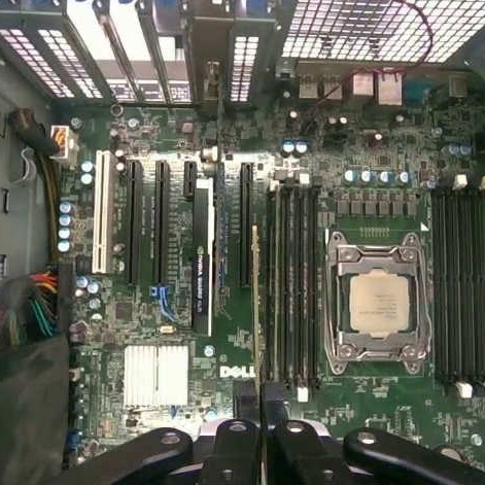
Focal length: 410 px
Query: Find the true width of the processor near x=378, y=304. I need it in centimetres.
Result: Looks like 4 cm.
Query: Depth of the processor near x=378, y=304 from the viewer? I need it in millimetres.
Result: It's 291 mm away.
